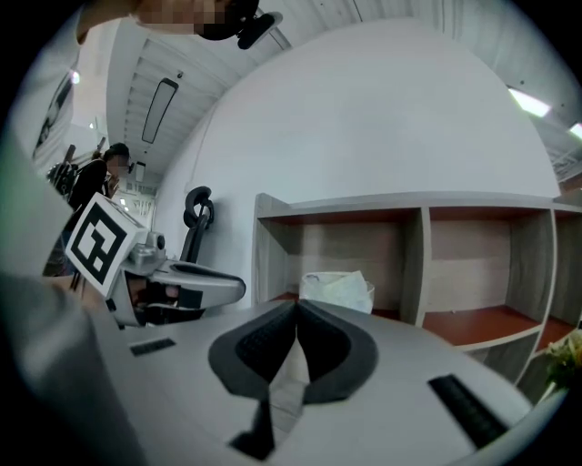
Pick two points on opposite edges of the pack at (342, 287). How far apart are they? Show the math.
Actual size ≈ 13.8 cm
Opposite edges: (301, 278), (373, 294)
Apparent size = sqrt((373 - 301)^2 + (294 - 278)^2) = 74 px
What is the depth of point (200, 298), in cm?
11.0
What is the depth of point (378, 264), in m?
0.279
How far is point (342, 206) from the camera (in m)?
0.206
